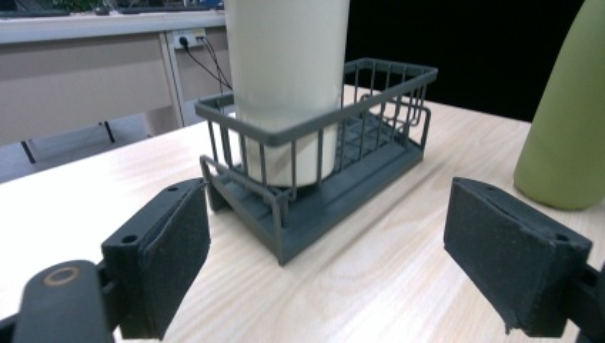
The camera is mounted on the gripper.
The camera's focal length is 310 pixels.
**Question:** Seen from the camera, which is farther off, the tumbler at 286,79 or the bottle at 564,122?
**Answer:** The bottle

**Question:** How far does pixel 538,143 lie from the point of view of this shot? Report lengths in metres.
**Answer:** 0.275 metres

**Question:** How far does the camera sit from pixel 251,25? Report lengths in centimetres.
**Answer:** 17.9 centimetres

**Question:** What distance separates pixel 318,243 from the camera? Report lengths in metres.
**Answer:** 0.247 metres

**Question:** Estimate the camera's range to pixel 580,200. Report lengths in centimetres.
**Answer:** 27.0 centimetres

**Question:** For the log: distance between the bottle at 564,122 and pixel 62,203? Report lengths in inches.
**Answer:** 17.9 inches

